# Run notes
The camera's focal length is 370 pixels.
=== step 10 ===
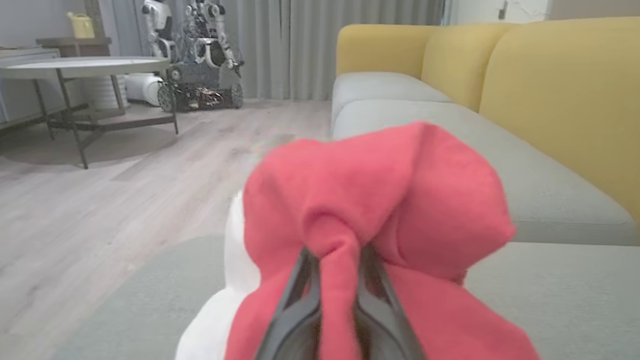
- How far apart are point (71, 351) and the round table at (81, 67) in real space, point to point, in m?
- 1.83 meters
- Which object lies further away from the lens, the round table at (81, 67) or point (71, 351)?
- The round table at (81, 67)
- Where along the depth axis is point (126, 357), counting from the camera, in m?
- 0.30 meters
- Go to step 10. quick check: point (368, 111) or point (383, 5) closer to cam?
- Point (368, 111)
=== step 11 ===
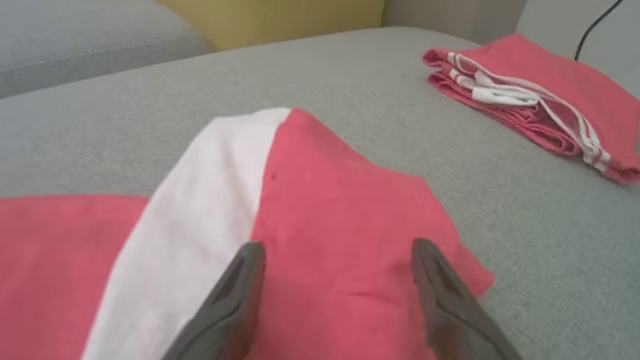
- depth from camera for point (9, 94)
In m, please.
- 0.40 meters
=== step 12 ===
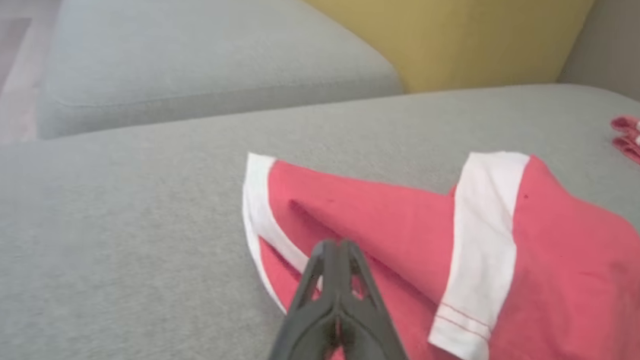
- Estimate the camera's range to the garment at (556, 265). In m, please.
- 0.17 meters
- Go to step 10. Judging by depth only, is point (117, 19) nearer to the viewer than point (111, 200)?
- No
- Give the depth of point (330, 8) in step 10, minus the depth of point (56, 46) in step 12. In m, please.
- 2.99 meters
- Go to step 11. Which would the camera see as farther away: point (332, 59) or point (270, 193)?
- Point (332, 59)
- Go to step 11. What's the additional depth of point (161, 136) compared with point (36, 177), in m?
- 0.04 meters
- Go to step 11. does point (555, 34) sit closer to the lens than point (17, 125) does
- No
